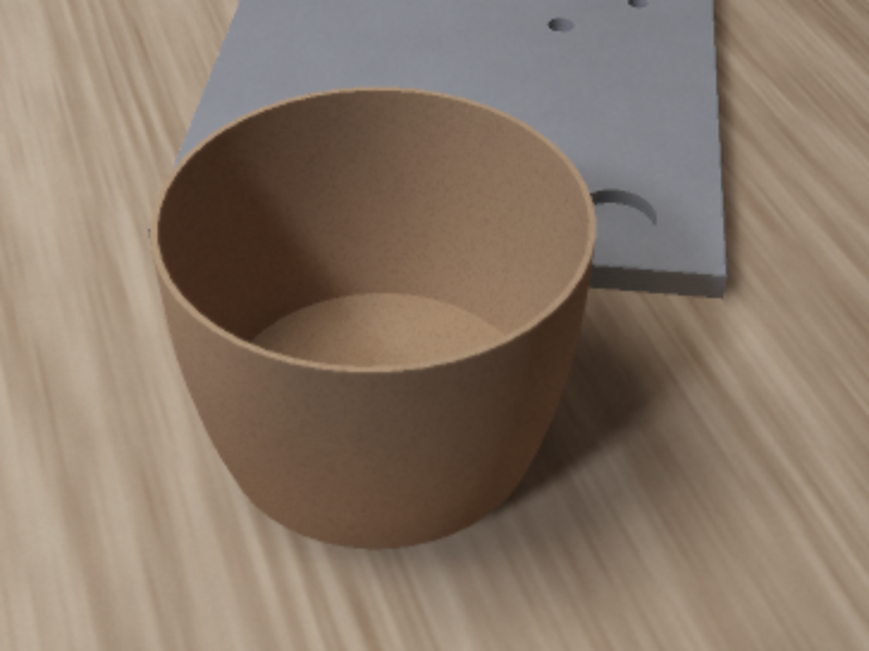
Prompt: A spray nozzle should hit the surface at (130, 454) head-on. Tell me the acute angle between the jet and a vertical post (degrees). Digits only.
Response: 0

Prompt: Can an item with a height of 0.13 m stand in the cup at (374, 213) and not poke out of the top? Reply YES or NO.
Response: NO.

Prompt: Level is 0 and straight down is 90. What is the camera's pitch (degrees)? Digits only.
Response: 44

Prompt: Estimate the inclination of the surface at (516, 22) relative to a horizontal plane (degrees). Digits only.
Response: 0

